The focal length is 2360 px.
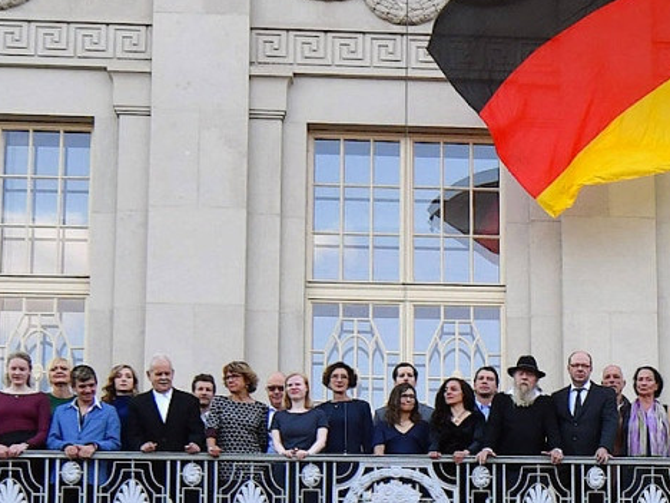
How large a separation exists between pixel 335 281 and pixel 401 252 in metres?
0.62

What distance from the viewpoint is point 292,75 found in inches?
795

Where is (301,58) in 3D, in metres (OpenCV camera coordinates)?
(-0.29, -1.66, 20.23)

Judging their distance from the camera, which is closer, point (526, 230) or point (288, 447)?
point (288, 447)

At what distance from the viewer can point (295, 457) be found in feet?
52.1

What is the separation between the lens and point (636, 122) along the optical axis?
18.8m

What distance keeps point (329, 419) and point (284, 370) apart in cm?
344

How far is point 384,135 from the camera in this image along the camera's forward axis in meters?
20.4

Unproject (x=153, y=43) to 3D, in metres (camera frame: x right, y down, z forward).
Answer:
(-1.54, -1.76, 20.00)

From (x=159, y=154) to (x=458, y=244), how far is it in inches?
106

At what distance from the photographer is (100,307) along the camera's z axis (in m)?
19.7

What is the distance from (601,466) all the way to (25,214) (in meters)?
6.26

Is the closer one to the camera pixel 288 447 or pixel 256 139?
pixel 288 447

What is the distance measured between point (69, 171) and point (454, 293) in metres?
3.44

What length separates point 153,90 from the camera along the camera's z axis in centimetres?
1992

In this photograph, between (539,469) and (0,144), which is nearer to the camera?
(539,469)

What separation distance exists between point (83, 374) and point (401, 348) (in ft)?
15.1

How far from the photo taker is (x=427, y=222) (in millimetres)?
20253

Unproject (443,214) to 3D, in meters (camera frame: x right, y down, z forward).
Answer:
(0.93, -0.32, 20.28)

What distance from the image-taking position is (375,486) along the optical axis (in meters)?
15.9

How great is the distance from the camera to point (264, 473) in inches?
628
